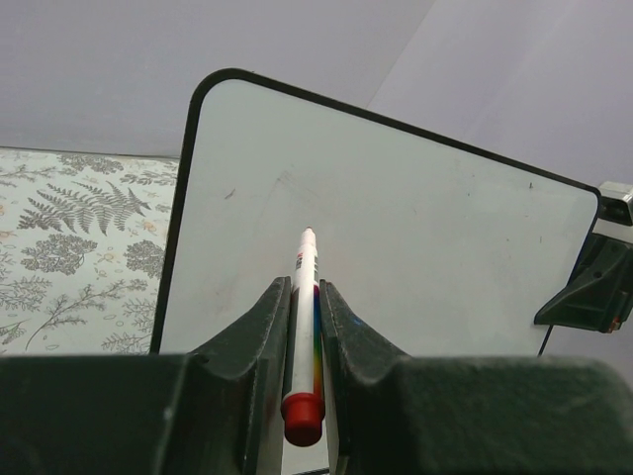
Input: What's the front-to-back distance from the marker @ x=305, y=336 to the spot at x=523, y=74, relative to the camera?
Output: 60.3cm
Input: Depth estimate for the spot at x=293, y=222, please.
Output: 25.0cm
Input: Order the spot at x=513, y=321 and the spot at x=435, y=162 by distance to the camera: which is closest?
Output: The spot at x=435, y=162
